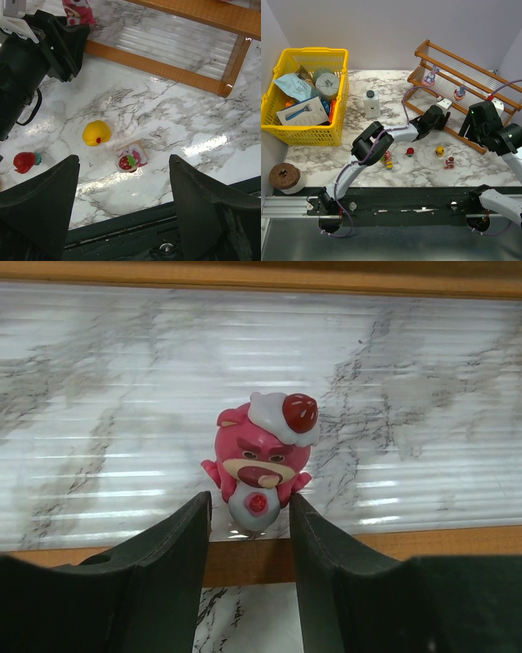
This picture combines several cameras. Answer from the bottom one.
[request] For this image, is the spot at x=177, y=441 less than 30 cm away from the camera?
A. Yes
B. No
[reply] A. Yes
[request] Is distance camera to the shelf located at x=457, y=543 smaller than 12 cm?
A. Yes
B. No
[reply] B. No
[request] Find the distance between the shelf located at x=457, y=543 and the spot at x=289, y=348.
A. 27 cm
B. 15 cm
C. 52 cm
D. 8 cm
[reply] B. 15 cm
[request] Distance, the spot at x=491, y=470 to the spot at x=207, y=450?
A. 8 cm
B. 4 cm
C. 2 cm
D. 18 cm
[reply] D. 18 cm
[request] Estimate how far from the lens the spot at x=292, y=388 is.
A. 11 cm
B. 20 cm
[reply] B. 20 cm
[request] Report the depth value at the spot at x=289, y=348.
A. 20 cm
B. 12 cm
C. 36 cm
[reply] A. 20 cm
